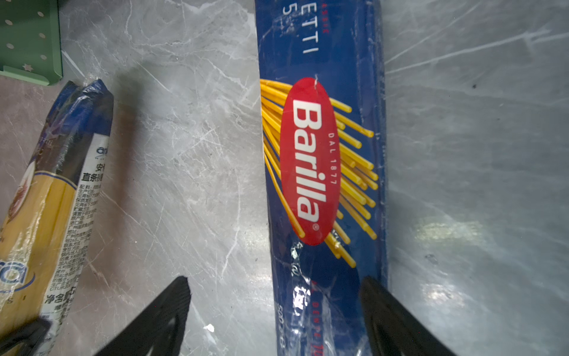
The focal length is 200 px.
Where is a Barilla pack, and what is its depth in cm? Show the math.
Pixel: (323, 154)
Edges: (266, 180), (384, 173)
Span in the image = √((384 - 266)² + (180 - 173)²) = 118 px
True span ≈ 6.5 cm
Distance from the camera = focal length × true span / span in the image = 200 × 6.5 / 118 = 11.0 cm
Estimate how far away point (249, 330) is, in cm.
17.4
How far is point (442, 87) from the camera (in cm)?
11.7
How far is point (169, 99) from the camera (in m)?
0.209
